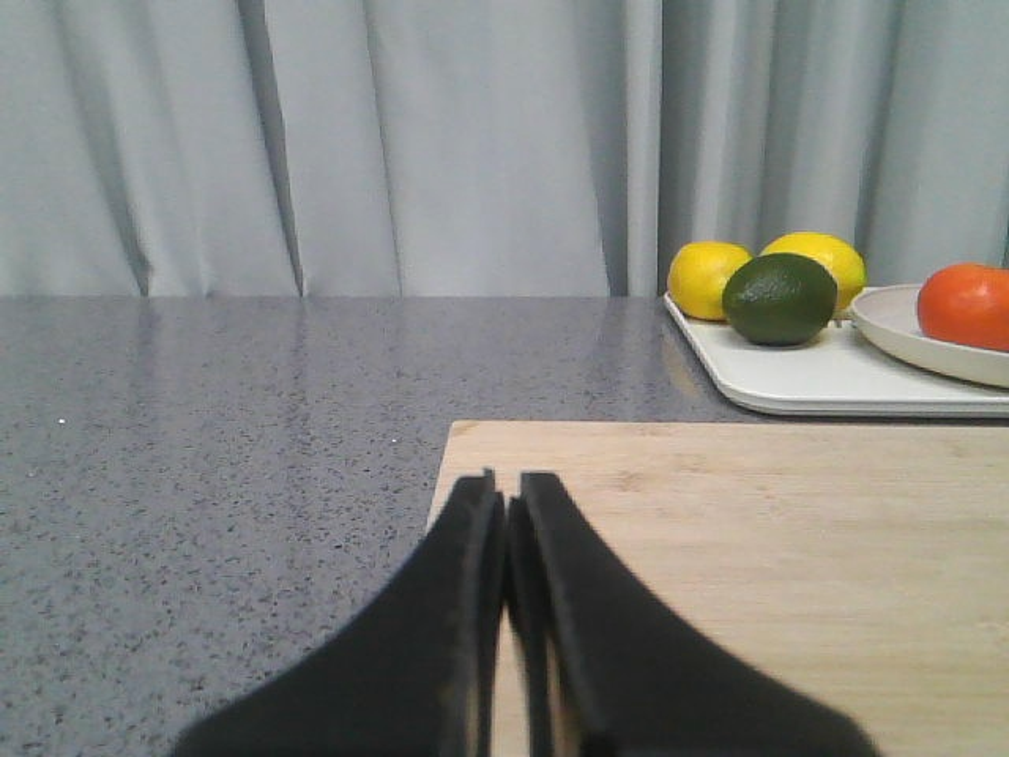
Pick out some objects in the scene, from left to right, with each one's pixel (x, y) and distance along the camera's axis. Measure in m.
- yellow lemon: [699, 273], 0.593 m
- white cutting board: [839, 372], 0.494 m
- yellow lemon: [842, 261], 0.590 m
- wooden cutting board: [864, 570], 0.268 m
- white plate: [886, 316], 0.579 m
- red tomato: [962, 303], 0.496 m

